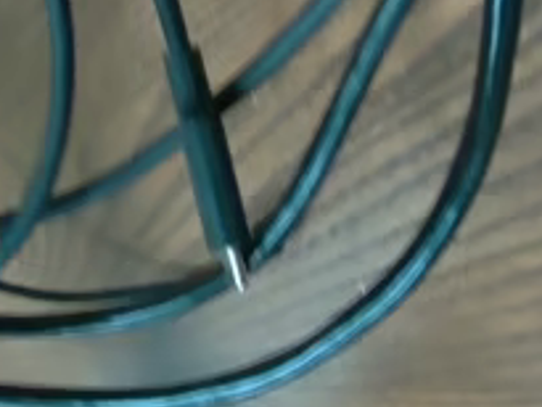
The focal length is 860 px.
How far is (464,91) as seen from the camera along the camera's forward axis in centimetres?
17.9

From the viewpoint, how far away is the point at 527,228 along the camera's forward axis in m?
0.190

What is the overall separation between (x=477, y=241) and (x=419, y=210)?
0.051 feet

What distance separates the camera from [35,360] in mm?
537

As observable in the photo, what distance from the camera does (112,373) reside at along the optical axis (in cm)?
44.8

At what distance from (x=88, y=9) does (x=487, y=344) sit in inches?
5.71

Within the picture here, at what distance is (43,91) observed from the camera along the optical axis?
0.983 feet

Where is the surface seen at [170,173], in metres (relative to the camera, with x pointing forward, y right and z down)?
(0.275, -0.033, -0.010)

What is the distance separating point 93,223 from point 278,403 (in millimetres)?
102

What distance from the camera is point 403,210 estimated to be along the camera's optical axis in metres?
0.214

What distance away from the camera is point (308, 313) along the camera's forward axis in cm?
27.5

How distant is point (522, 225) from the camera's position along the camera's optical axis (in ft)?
0.628

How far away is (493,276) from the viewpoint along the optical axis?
0.207 m

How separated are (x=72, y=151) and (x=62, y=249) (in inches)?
3.30

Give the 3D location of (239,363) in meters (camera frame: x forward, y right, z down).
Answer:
(0.333, -0.013, 0.062)

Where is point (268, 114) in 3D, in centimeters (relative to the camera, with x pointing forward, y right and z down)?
(22.4, -0.1, -2.3)
